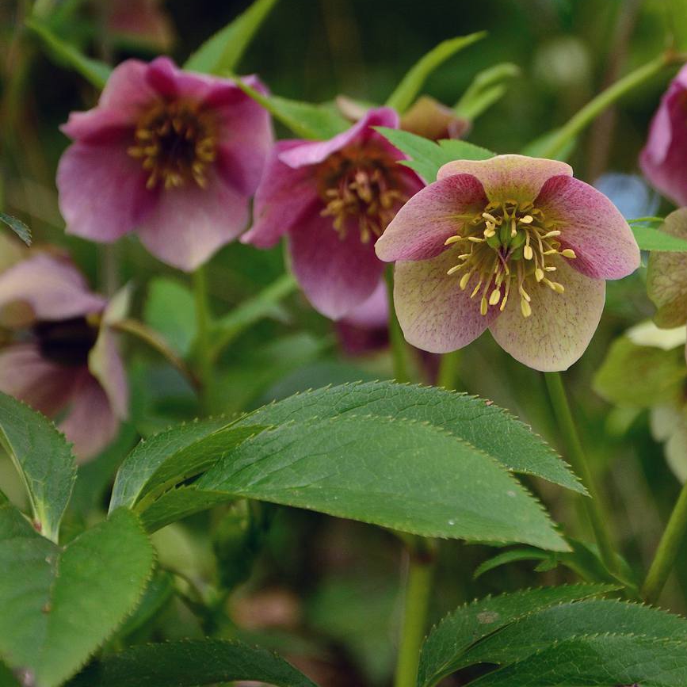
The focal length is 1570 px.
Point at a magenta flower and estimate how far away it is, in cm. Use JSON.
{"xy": [505, 258], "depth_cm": 38.7}
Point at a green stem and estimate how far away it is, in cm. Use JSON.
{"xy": [581, 467], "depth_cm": 38.1}
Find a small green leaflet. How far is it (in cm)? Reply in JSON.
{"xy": [431, 152], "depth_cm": 36.7}
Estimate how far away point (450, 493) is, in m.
0.302
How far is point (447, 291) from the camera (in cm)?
38.7
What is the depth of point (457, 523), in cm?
29.7
